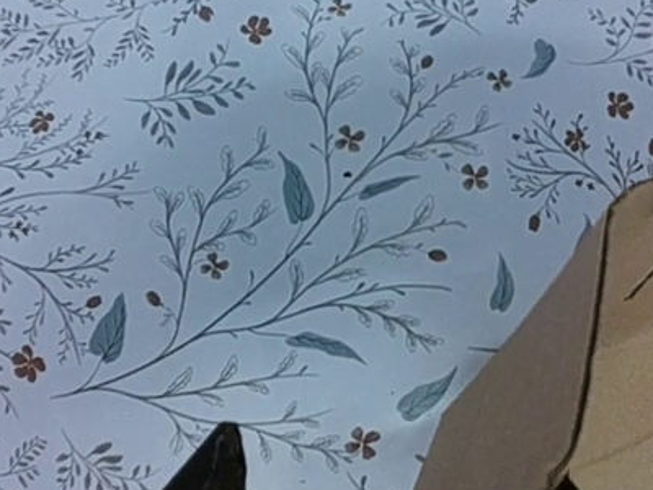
hand lateral shift for the cardboard at (652, 386) (millimetres)	right by 134
the cardboard at (652, 386) distance along gripper axis (millimetres)	101
